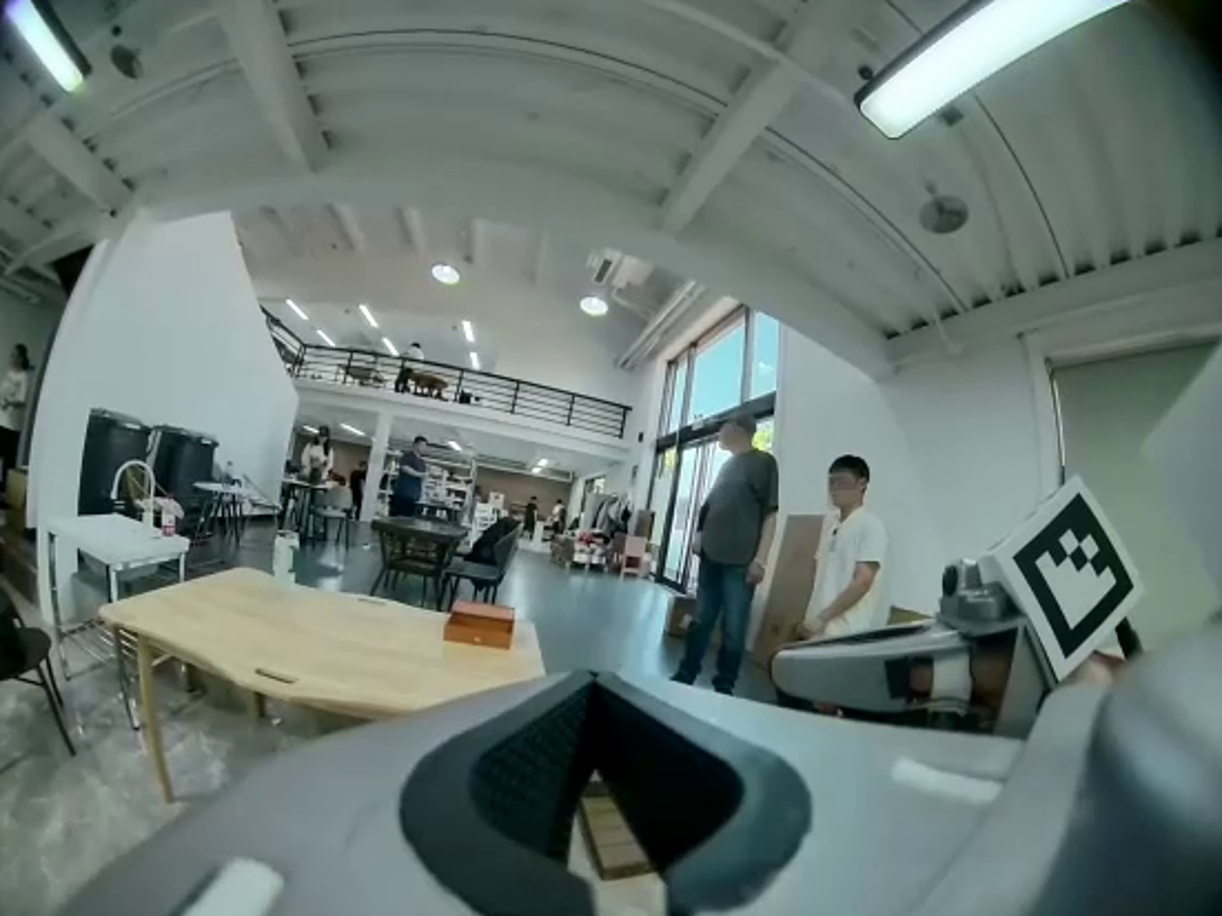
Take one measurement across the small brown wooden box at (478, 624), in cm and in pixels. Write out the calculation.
Real size ≈ 25.0 cm
Edge pixels: (447, 619), (513, 630)
Size in the image = √((513 − 447)² + (630 − 619)²) = 67 px
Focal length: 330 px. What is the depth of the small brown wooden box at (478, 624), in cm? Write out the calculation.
Distance from the camera = focal length × real size / size in the image = 330 × 25.0 / 67 = 123.1 cm
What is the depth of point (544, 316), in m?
6.665
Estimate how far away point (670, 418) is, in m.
6.078
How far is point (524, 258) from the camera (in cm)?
574.7
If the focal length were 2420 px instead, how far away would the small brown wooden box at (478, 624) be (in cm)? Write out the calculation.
Distance from the camera = focal length × real size / size in the image = 2420 × 25.0 / 67 = 903.0 cm
